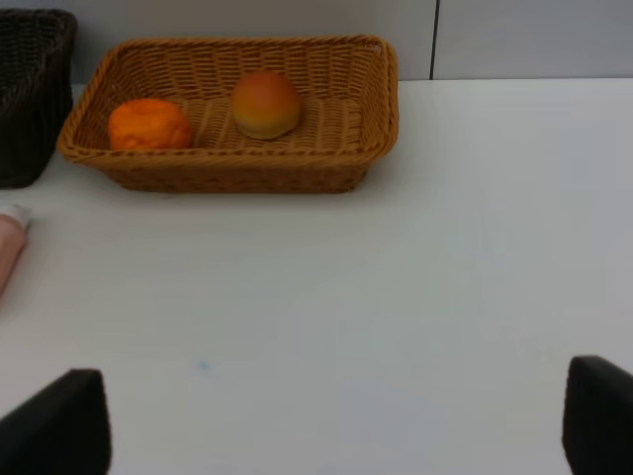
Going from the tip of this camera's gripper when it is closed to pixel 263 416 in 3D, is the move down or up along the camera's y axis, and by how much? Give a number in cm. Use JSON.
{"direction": "down", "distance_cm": 8.5}

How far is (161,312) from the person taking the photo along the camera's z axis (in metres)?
0.465

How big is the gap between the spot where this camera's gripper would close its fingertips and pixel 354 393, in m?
0.297

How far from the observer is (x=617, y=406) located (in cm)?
10.0

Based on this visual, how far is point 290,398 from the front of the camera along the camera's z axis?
40.7 centimetres

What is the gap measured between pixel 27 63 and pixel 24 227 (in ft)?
0.702

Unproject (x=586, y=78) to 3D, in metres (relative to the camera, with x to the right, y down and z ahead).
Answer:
(0.287, -0.173, 0.637)

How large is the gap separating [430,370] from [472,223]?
150 mm

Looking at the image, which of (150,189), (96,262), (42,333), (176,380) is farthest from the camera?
(150,189)

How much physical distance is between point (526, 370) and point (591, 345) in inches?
2.05

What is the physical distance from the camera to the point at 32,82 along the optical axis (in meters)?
0.526

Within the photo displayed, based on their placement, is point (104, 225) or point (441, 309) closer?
point (441, 309)

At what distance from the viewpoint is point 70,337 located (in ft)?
1.491

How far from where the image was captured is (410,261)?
1.584 feet

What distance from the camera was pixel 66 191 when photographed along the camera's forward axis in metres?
0.570

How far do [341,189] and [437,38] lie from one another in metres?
0.210

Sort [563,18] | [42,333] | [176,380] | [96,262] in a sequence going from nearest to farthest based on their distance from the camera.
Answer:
[176,380], [42,333], [96,262], [563,18]

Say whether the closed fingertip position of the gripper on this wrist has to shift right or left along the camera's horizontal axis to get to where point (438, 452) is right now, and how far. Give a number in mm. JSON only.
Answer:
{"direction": "right", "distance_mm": 73}

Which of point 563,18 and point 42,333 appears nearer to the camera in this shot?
point 42,333

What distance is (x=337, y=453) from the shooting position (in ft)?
1.244

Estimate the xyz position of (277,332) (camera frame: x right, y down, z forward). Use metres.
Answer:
(-0.028, 0.067, 0.445)

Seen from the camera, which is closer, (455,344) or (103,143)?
(455,344)

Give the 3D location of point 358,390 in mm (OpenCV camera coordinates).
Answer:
(30, 101, 408)

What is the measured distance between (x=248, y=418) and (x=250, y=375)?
32mm

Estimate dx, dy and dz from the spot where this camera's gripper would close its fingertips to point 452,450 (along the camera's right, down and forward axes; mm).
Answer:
(81, 99, 256)

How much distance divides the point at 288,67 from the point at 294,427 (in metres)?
0.376

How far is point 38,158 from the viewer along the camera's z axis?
0.568 metres
